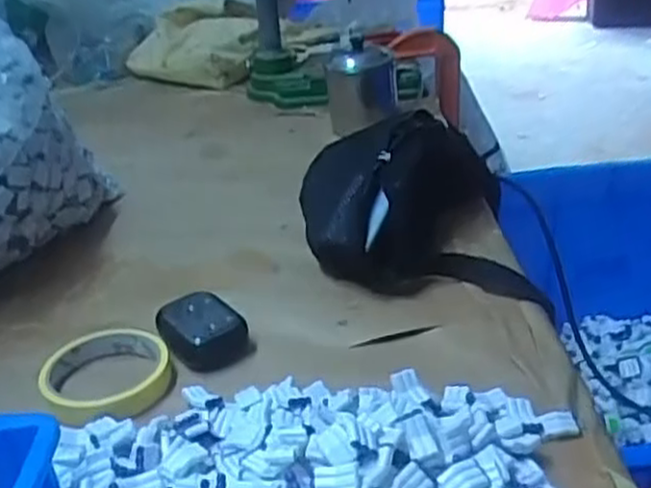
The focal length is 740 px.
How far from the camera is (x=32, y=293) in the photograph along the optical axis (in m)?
0.67

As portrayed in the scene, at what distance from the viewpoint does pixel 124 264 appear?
71.6cm

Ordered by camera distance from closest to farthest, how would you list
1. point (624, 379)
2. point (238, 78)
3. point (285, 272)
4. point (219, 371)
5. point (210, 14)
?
point (219, 371) → point (285, 272) → point (624, 379) → point (238, 78) → point (210, 14)

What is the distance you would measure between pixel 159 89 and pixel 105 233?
0.58m

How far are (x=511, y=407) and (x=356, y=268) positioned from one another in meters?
0.20

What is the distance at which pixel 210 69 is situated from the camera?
48.68 inches

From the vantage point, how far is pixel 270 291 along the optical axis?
651 millimetres

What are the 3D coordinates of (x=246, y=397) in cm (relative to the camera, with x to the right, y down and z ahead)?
(-5.4, 10.5, 50.7)

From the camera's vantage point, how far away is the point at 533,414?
1.529 ft

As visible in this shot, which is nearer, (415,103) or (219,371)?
(219,371)

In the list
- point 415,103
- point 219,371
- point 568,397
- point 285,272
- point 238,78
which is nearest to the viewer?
point 568,397

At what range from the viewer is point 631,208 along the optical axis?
0.96 metres

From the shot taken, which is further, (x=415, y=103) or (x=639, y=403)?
(x=415, y=103)

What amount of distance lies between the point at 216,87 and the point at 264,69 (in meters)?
0.12

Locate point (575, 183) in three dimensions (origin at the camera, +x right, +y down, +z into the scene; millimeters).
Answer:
(304, -73, 897)

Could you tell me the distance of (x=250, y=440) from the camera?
1.405 feet

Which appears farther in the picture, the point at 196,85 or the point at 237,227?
the point at 196,85

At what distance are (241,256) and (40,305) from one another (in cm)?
18.4

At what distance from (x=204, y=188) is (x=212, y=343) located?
1.307ft

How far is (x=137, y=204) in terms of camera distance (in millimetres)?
846

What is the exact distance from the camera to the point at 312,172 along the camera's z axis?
2.332 ft

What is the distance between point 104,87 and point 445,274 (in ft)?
3.00

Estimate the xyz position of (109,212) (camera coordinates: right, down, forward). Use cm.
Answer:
(-23.6, -3.4, 80.8)
